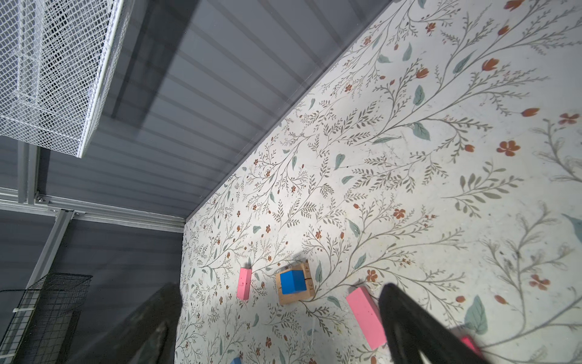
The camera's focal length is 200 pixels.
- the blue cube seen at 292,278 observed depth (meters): 0.333
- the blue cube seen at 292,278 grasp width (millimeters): 40
